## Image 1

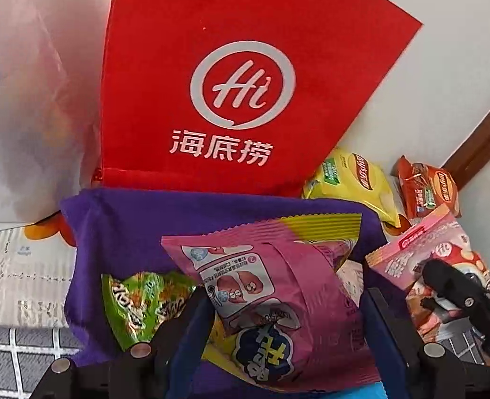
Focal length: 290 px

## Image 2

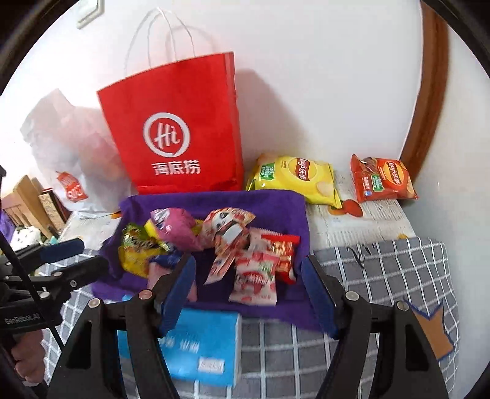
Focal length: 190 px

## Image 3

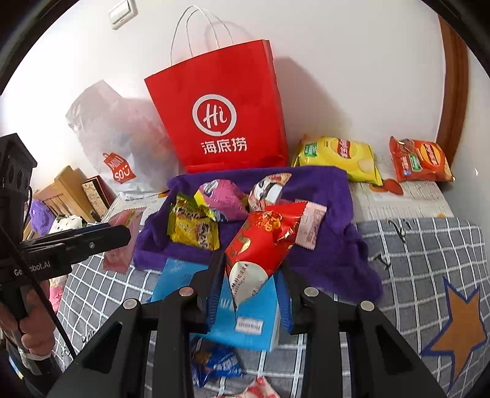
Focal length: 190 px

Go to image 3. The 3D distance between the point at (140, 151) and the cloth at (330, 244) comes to 404mm.
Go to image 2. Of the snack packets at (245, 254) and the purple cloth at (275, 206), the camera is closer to the snack packets.
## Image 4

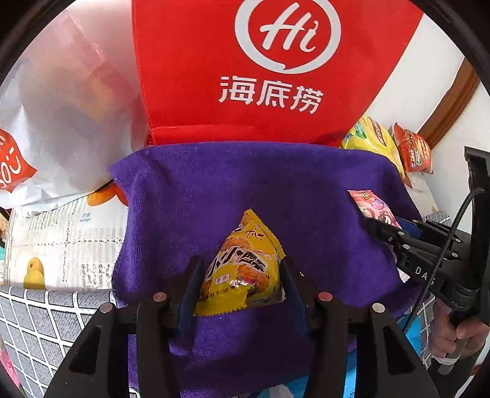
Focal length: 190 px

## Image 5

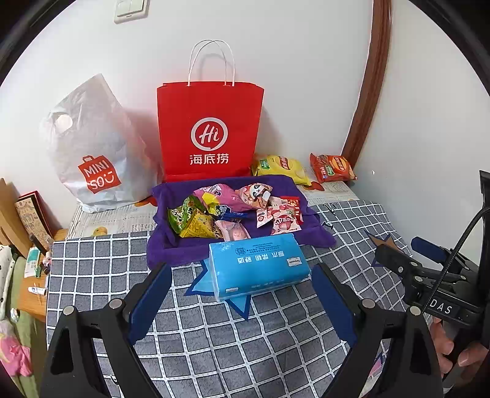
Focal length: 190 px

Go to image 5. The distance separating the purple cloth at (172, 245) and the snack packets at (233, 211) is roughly 145mm.
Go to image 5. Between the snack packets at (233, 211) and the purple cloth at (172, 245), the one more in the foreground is the purple cloth.
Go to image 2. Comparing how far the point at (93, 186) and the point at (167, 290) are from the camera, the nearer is the point at (167, 290).
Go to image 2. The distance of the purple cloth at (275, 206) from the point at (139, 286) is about 269mm.
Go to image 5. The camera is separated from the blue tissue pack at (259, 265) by 285mm.
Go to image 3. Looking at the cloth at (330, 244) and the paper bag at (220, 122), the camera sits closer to the cloth.
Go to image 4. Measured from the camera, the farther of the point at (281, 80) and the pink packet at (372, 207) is the pink packet at (372, 207).
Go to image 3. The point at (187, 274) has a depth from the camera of 208mm.
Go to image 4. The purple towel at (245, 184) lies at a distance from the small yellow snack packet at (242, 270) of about 113mm.
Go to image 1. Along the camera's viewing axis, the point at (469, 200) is 548mm out.
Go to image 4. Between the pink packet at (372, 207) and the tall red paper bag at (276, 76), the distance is 166mm.
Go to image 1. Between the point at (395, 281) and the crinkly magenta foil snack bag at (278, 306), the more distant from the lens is the point at (395, 281).
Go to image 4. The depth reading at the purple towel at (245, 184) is 188mm.
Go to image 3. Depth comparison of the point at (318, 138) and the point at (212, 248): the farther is the point at (318, 138).
